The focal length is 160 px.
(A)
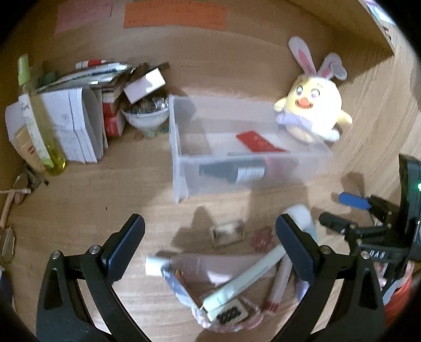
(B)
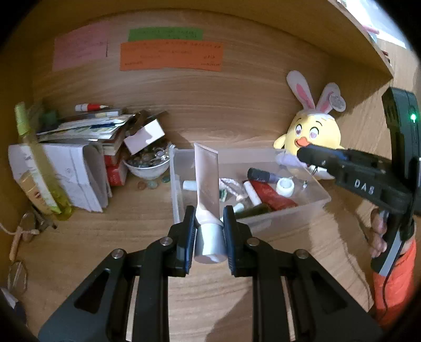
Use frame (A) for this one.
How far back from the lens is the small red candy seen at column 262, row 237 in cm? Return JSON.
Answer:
{"answer_cm": 18.1}
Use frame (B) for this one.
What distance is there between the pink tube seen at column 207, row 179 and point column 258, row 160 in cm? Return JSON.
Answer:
{"answer_cm": 22.7}
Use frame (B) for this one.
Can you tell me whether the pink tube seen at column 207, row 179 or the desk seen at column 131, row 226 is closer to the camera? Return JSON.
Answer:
{"answer": "pink tube"}
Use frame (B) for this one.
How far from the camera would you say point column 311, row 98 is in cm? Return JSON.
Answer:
{"answer_cm": 32.2}
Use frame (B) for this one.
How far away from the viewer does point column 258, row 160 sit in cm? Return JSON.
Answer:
{"answer_cm": 34.2}
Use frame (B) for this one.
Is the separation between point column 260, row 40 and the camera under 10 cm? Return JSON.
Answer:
{"answer": false}
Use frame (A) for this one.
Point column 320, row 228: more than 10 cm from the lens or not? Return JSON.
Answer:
{"answer": true}
